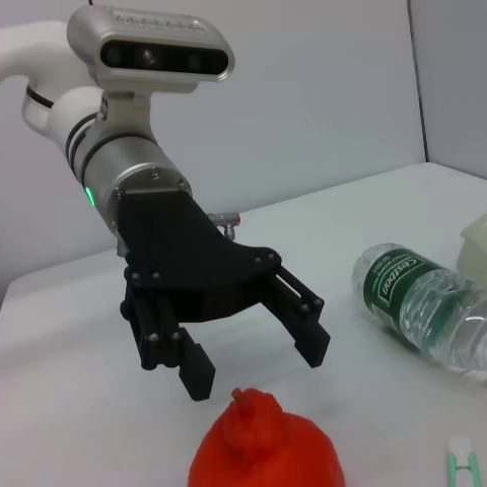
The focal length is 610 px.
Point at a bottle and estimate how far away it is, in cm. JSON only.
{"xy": [433, 306], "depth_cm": 39.7}
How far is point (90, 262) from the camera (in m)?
0.770
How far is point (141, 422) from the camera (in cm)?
43.1
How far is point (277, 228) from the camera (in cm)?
75.8
